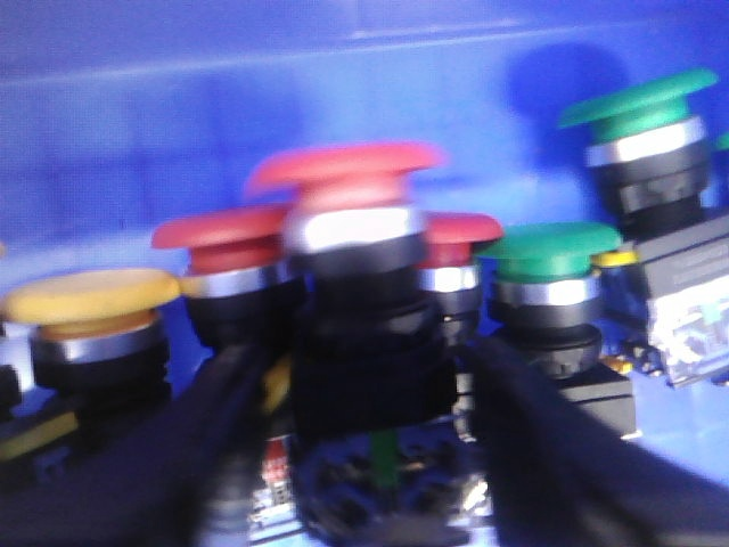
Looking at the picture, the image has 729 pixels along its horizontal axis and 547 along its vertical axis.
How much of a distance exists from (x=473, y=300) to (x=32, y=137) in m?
0.12

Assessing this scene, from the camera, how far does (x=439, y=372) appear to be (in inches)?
4.17

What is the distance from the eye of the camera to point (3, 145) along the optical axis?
5.64 inches

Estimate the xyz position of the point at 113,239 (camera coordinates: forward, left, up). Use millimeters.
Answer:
(150, 67, 3)

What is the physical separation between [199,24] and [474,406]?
117 millimetres

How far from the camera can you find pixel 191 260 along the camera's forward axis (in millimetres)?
128

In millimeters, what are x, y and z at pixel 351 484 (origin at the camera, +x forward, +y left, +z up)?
(105, 3, -43)

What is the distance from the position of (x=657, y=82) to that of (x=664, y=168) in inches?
0.83

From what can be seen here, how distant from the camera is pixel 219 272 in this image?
0.12 meters

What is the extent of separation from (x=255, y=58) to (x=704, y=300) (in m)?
0.13

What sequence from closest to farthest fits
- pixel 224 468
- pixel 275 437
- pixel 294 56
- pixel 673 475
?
pixel 673 475 < pixel 224 468 < pixel 275 437 < pixel 294 56

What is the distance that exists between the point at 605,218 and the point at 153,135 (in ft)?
0.44

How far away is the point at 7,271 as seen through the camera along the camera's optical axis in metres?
0.14

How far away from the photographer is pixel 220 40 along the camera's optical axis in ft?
0.49

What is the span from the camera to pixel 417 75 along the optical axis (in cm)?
16.2

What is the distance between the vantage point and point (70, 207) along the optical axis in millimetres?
148

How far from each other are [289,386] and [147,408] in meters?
0.04

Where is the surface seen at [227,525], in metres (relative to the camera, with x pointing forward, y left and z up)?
(0.087, 0.021, -0.042)

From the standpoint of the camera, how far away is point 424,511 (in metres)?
0.10

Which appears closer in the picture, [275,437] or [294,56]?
[275,437]

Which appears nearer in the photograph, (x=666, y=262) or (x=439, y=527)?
(x=439, y=527)

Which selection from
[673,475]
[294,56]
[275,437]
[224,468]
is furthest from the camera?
[294,56]

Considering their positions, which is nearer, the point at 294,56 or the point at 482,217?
the point at 482,217
